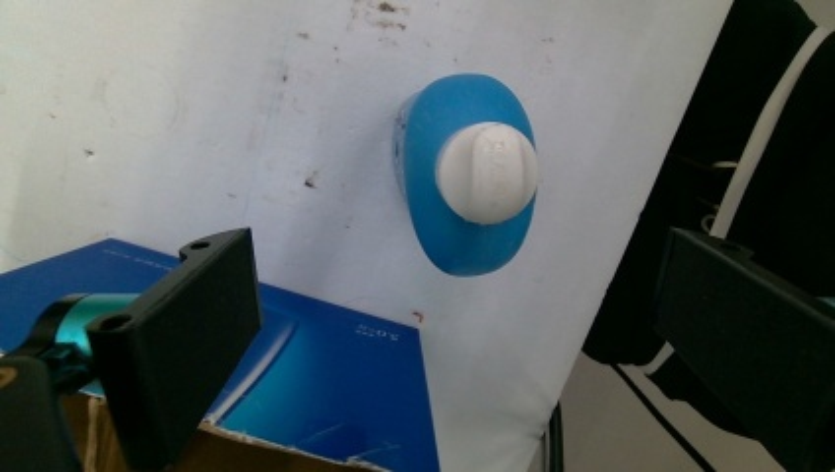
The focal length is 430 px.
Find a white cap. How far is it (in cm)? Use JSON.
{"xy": [489, 168], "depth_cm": 12.9}
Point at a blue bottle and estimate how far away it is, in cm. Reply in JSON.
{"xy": [465, 154], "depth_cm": 13.1}
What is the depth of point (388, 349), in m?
0.299
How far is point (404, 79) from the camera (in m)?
0.309
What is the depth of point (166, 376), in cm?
6.8
